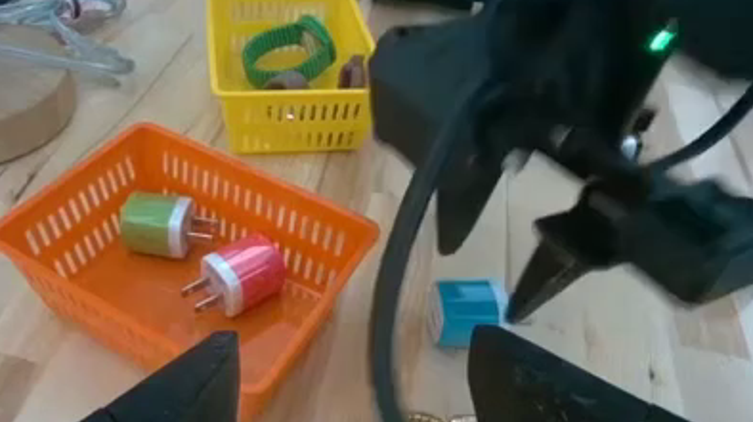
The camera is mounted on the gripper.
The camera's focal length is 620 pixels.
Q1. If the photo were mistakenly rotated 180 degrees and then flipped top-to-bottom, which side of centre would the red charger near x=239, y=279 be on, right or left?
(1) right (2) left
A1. 1

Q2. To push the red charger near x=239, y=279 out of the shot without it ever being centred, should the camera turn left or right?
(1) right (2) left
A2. 1

